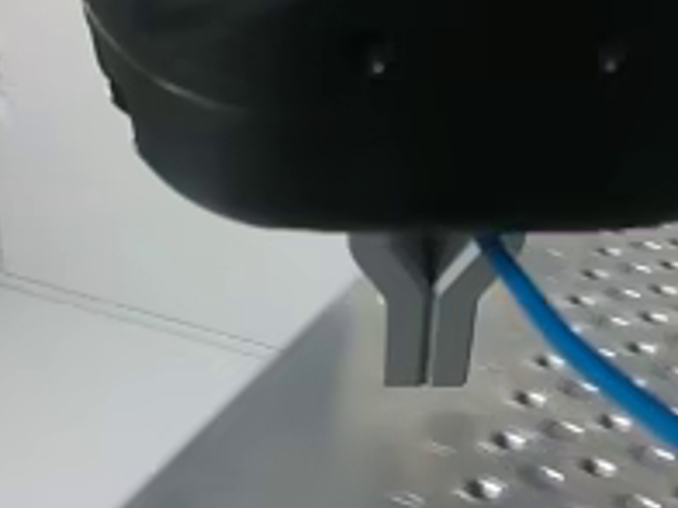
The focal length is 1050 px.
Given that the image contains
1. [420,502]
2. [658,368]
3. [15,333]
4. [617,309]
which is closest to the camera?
[420,502]

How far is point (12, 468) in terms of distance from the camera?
50.83 inches

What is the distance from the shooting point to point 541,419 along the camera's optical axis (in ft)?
0.795

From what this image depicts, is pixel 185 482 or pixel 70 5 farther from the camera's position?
pixel 70 5

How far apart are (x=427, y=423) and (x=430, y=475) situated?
0.063 ft

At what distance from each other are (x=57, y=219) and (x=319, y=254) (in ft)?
1.500

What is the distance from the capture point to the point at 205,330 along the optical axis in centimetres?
157.4

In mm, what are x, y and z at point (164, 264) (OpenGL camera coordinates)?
(-260, -16, -1565)

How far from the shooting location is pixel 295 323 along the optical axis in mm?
1495

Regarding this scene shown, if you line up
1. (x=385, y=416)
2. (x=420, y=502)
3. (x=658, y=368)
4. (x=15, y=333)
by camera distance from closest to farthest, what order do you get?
(x=420, y=502), (x=385, y=416), (x=658, y=368), (x=15, y=333)

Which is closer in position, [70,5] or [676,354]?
[676,354]

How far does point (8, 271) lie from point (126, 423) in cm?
46.2

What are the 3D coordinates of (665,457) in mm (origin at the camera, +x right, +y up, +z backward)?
(73, -46, -233)

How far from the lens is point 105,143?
152.9 centimetres

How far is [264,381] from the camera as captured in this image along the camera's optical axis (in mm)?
250

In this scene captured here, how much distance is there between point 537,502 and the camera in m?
0.213

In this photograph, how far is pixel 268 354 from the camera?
153.4 centimetres

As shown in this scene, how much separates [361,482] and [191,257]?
4.386ft

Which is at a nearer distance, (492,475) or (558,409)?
(492,475)

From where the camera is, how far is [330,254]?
142.3cm

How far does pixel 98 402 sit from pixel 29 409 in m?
0.090

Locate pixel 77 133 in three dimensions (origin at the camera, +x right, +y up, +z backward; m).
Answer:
(-0.380, 0.175, -1.545)

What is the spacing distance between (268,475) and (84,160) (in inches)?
55.19
